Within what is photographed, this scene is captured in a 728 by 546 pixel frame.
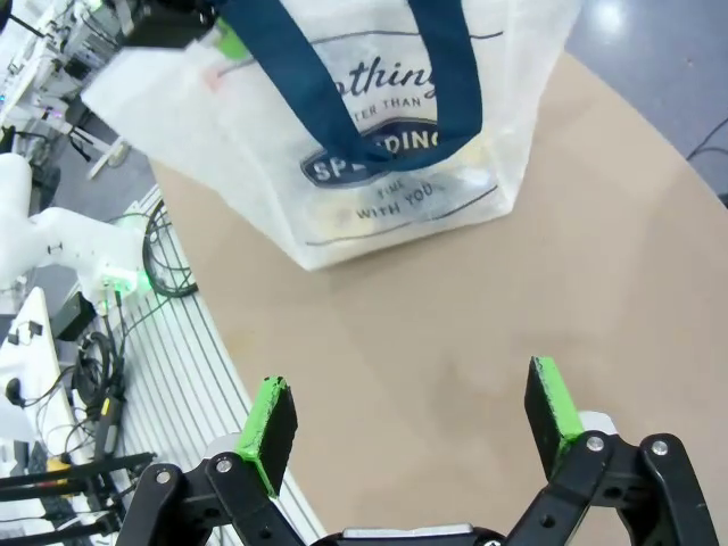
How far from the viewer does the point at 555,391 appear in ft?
0.333

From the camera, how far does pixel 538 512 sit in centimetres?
6.4

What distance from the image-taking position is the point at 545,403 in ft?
0.331

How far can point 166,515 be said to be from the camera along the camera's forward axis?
0.074 m

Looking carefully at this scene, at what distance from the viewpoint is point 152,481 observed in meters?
0.080

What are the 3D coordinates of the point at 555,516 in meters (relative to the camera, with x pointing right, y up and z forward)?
(0.037, -0.043, 0.063)

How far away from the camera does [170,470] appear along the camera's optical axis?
3.31 inches

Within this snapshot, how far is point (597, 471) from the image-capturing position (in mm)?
71

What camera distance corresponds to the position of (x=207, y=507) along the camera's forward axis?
8.2cm

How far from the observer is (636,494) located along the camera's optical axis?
0.238 ft
